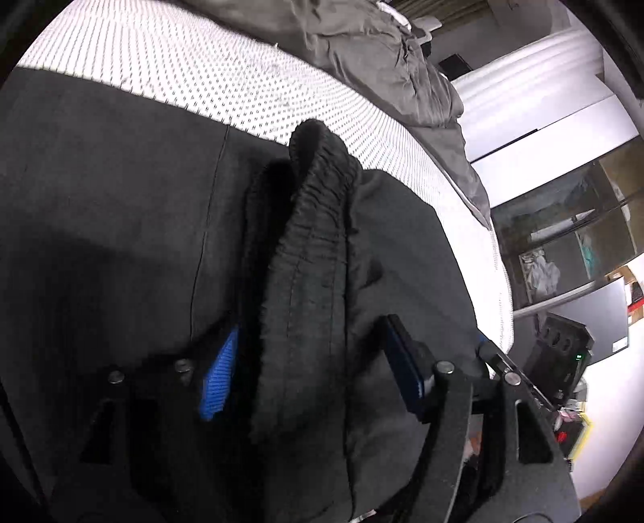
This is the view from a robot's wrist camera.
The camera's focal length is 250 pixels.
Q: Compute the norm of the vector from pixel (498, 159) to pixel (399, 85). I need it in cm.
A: Close to 196.2 cm.
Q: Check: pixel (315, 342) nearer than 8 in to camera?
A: yep
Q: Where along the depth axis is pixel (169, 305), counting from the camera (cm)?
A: Maybe 9.0 cm.
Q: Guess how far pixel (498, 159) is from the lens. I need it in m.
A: It's roughly 1.661 m from the lens.
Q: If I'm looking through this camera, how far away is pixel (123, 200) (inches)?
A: Depth: 3.5 in.
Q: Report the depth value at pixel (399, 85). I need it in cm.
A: That's 42.7 cm.
